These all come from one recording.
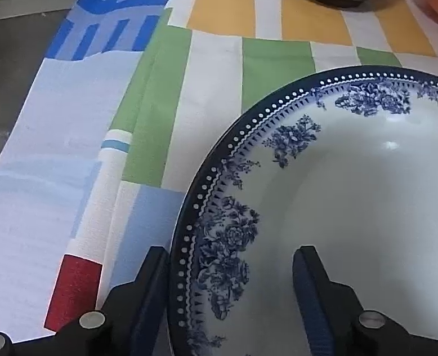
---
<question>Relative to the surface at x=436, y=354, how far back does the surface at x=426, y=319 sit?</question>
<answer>4.4 cm behind.</answer>
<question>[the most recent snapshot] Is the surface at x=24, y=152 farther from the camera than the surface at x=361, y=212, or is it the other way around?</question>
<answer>The surface at x=24, y=152, it's more distant.</answer>
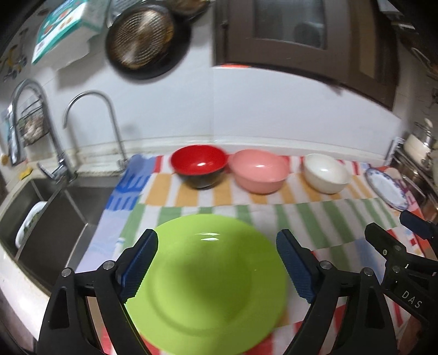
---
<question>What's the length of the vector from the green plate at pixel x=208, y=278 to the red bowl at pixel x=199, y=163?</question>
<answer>It comes to 24.7 cm.</answer>
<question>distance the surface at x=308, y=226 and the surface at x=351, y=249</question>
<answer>Roughly 9.9 cm.</answer>
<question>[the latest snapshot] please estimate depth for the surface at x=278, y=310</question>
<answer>Somewhere near 14.5 cm.</answer>
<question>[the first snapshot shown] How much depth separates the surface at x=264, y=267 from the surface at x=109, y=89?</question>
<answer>Roughly 6.7 cm.</answer>
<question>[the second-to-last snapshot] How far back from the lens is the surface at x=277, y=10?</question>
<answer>I'd say 21.8 cm.</answer>
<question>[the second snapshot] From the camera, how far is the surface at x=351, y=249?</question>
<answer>The surface at x=351, y=249 sits about 21.5 cm away.</answer>
